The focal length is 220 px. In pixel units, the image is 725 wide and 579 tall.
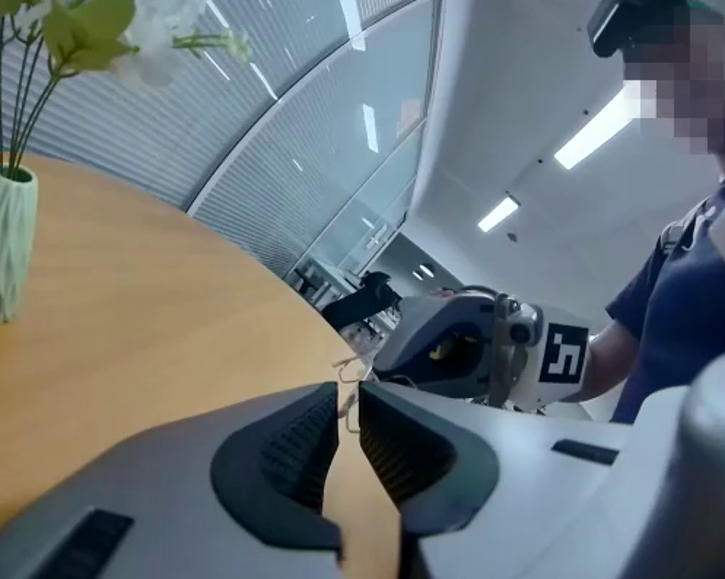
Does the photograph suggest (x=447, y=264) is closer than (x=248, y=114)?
No

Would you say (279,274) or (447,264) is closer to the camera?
(279,274)

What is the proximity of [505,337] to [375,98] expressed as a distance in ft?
4.493

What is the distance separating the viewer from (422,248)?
16.391 ft

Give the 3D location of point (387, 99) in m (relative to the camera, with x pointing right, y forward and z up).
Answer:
(0.167, 1.070, 1.141)

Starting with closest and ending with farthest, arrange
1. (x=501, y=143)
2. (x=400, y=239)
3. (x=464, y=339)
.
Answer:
1. (x=464, y=339)
2. (x=501, y=143)
3. (x=400, y=239)

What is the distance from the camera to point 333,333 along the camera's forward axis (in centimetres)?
72.5

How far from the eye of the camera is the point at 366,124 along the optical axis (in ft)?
3.706

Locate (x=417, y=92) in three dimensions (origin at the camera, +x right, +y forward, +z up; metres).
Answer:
(0.425, 1.242, 1.416)

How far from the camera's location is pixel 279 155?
813 mm

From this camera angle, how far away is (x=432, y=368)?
18.1 centimetres

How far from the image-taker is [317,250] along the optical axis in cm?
192.6

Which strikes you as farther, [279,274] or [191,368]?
[279,274]

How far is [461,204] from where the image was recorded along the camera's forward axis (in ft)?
13.769

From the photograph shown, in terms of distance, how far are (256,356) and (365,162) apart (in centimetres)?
154.7

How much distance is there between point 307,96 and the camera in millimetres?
677

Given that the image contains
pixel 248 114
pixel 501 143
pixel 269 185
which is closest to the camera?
pixel 248 114

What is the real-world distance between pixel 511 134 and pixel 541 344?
3.520 meters

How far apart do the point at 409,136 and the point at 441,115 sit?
62.9 centimetres

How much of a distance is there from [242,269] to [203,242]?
130mm

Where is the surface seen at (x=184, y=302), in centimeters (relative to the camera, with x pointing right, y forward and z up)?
(-28.0, 28.8, -2.4)

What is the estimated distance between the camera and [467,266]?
461.0cm

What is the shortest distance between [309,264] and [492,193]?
3.616m
